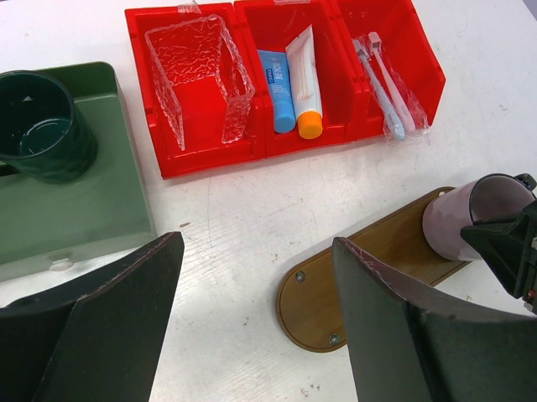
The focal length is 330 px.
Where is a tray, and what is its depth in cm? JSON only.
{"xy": [96, 215], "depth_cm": 36.4}
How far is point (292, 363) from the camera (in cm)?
36.6
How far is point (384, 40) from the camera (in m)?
0.470
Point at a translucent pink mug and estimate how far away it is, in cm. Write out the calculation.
Pixel: (498, 194)
Edges: (435, 251), (506, 175)
Size in pixels = sqrt((506 - 435)^2 + (251 - 175)^2) = 104 px
True size: about 11.2 cm
Depth = focal length * true size / size in pixels = 330 * 11.2 / 104 = 35.5 cm
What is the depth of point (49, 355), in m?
0.061
